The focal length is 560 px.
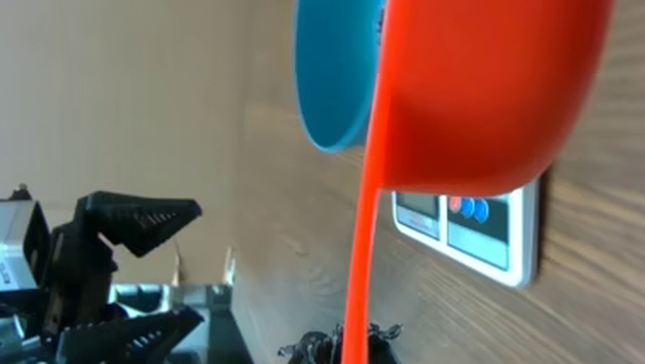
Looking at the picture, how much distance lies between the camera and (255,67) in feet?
3.357

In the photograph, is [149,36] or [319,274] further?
[149,36]

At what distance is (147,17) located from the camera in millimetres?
990

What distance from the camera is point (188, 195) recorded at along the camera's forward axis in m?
1.121

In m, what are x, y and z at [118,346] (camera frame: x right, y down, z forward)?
(-0.127, 0.103, 0.360)

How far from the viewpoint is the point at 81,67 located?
3.220ft

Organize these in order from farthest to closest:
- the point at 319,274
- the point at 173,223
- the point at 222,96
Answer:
1. the point at 222,96
2. the point at 319,274
3. the point at 173,223

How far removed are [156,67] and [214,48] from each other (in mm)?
110

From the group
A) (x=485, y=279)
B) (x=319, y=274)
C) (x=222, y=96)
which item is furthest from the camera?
(x=222, y=96)

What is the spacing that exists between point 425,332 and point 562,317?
14.7 cm

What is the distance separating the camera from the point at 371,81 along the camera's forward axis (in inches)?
15.18

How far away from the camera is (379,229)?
0.495m

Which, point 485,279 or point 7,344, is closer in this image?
point 485,279

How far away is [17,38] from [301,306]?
65.8cm

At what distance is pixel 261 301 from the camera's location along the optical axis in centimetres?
90.2

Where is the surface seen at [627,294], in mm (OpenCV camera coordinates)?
(137, 51, 241)

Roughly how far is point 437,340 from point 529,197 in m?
0.155

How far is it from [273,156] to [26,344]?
527 millimetres

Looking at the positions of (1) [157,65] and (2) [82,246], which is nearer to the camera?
(2) [82,246]

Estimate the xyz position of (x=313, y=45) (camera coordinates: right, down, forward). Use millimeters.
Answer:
(-6, -98, 396)

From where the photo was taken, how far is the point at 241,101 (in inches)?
42.97

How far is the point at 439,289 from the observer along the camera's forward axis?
0.395 meters

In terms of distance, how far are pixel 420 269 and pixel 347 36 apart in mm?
182
